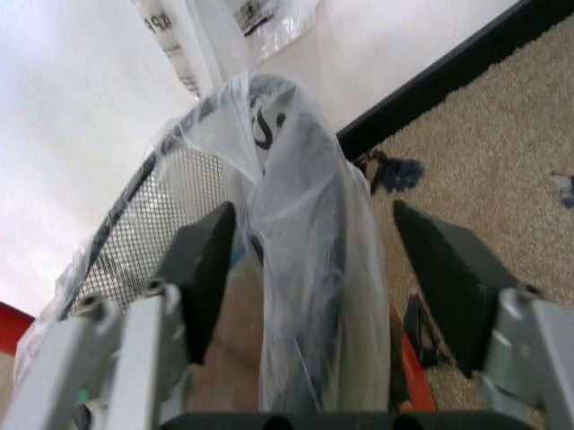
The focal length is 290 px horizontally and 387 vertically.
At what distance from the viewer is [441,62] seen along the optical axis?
0.404m

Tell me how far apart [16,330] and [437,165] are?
1001mm

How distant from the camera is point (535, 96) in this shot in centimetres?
34.6

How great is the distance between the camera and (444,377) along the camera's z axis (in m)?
0.283

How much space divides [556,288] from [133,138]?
1.771 feet

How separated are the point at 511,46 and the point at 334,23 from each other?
0.241 m

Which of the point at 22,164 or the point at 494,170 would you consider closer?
the point at 494,170

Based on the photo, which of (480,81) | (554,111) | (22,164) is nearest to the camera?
(554,111)

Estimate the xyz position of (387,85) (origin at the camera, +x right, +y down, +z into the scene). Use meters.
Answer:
(0.150, -0.145, 0.426)

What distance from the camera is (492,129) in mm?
361

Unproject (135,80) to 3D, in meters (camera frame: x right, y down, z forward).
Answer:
(-0.209, -0.145, 0.408)

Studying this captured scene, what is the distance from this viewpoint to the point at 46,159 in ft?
1.563

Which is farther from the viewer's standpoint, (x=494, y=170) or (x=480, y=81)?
(x=480, y=81)

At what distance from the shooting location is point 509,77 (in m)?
0.379

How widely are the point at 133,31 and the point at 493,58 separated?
1.585 ft

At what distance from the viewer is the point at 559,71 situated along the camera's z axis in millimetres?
344

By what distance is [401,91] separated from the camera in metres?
0.426

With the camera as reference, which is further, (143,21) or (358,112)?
(358,112)

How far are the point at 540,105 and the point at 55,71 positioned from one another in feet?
2.033

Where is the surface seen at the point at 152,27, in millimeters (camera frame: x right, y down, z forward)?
(-157, -169, 344)

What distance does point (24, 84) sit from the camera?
0.407 m

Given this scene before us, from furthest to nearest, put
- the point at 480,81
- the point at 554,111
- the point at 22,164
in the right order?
the point at 22,164 > the point at 480,81 > the point at 554,111

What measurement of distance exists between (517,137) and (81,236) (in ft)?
2.382
